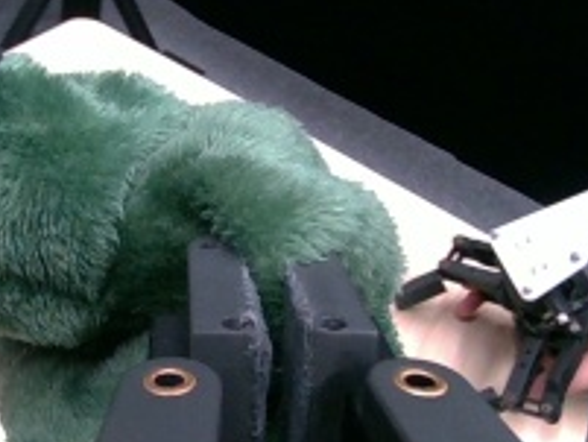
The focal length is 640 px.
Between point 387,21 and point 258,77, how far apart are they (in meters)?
0.462

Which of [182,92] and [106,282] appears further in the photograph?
[182,92]

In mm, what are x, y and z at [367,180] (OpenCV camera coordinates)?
(67, -39, 627)

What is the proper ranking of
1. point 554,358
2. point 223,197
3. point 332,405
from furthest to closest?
1. point 554,358
2. point 223,197
3. point 332,405

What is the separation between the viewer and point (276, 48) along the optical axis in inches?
63.87

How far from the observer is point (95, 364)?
0.125 metres

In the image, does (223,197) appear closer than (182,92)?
Yes

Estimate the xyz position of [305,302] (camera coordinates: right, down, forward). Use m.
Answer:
(0.001, 0.011, 0.087)

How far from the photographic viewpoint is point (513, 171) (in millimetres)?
1490

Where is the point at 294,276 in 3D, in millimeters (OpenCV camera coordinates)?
(0, 8, 93)

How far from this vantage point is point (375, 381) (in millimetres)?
74

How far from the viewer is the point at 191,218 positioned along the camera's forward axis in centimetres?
10.8

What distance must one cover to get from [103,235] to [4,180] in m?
0.020

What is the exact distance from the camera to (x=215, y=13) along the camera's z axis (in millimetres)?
1634

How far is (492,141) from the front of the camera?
147.0cm

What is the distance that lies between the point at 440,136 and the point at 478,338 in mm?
1051

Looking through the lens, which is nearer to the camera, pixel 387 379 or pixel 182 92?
pixel 387 379

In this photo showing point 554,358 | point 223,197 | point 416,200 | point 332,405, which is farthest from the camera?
point 416,200

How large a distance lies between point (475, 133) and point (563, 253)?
1.118 meters

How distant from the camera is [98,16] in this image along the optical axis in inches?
67.45

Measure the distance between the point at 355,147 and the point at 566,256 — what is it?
1.291m

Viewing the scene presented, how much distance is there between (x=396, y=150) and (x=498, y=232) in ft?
4.281

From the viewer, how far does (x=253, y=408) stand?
0.081 meters
